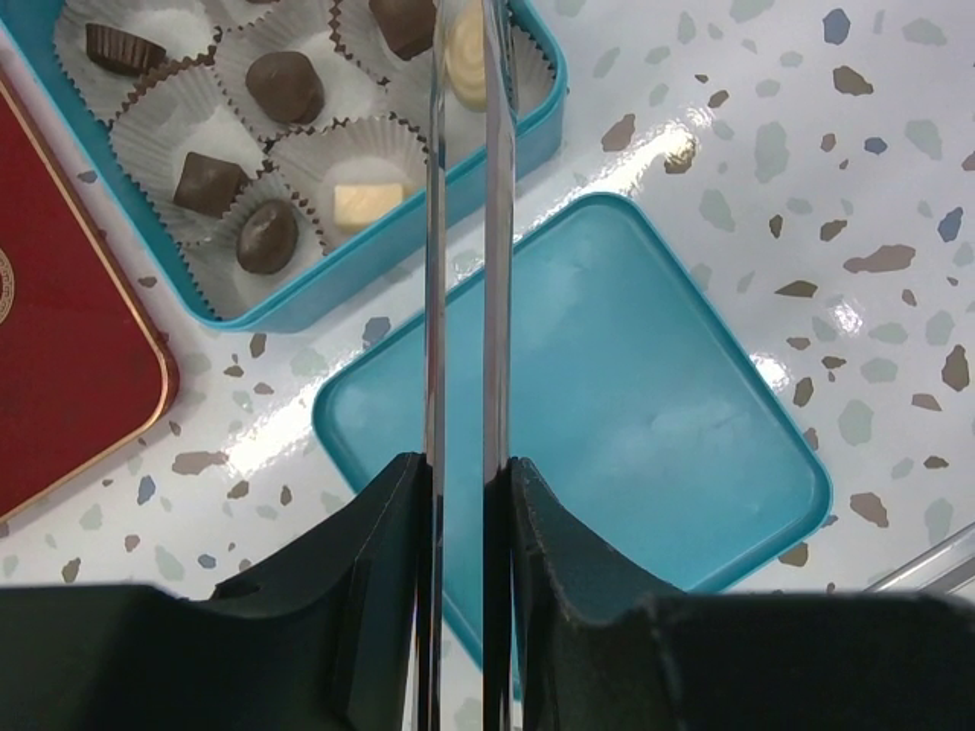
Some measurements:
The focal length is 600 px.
Let's figure out how wide the chocolate at (282, 79) is. Answer in centimeters. A rough figure will do. Format: JSON

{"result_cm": 3}

The chocolate at (282, 79) from the teal tin at (387, 242), distance? Answer in centimeters. A rough figure will do. Format: JSON

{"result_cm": 10}

